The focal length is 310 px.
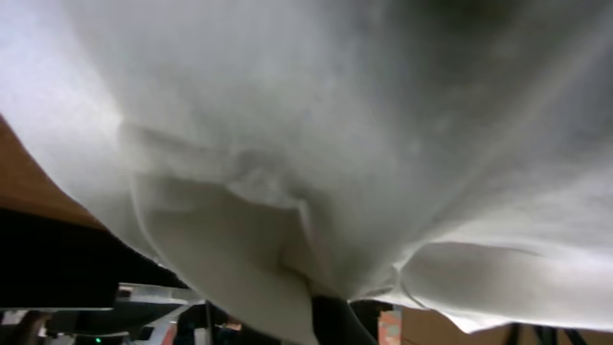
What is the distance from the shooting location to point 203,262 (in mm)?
85
